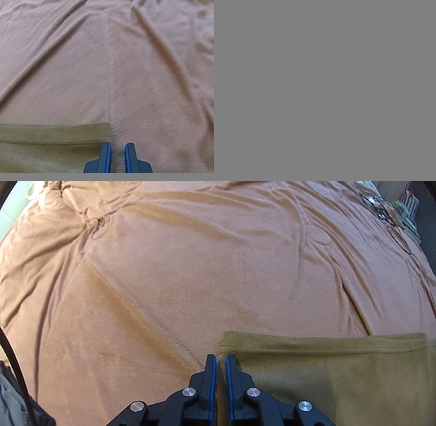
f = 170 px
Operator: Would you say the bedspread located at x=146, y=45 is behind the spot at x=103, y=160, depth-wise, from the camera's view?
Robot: Yes
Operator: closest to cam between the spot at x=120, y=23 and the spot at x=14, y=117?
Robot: The spot at x=14, y=117 is closer to the camera.
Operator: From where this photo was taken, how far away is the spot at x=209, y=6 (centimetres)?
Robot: About 21.8 cm.
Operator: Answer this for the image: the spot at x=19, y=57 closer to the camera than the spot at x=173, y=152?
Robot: No
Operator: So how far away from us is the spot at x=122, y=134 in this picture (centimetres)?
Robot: Close to 13.1 cm.
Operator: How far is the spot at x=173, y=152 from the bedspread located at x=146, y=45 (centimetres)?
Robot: 11.5 cm or so.
